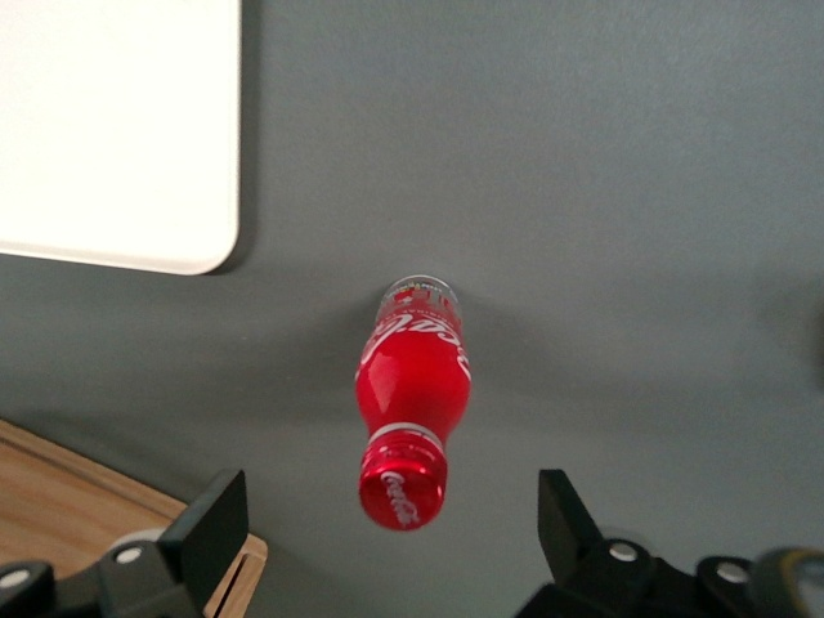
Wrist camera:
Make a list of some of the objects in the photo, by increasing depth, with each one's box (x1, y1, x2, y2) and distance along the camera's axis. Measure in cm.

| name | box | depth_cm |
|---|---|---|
| red Coca-Cola bottle | [355, 276, 471, 530] | 19.2 |
| white tray | [0, 0, 241, 274] | 28.3 |

